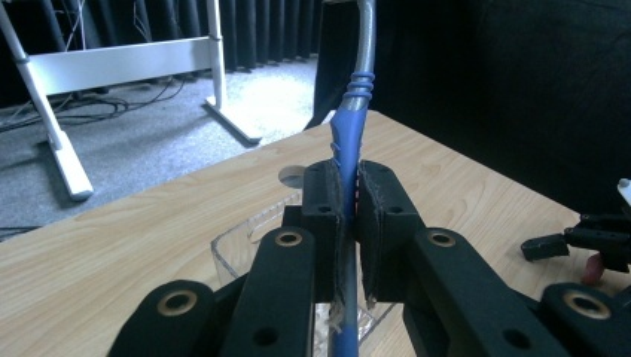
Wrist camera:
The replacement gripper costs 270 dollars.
What distance separates the handle at (347, 140) from the camera? No need to be exact. -> About 0.1 metres
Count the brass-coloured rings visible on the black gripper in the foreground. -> Four
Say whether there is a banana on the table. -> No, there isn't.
How far is it from point (448, 21) over to point (194, 109)? No need to be exact. -> About 1.3 metres
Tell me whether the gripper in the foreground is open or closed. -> Closed on an object
I want to know how far point (231, 70) is from the camera. No need to be exact. -> About 2.2 metres
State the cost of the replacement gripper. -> 270 dollars
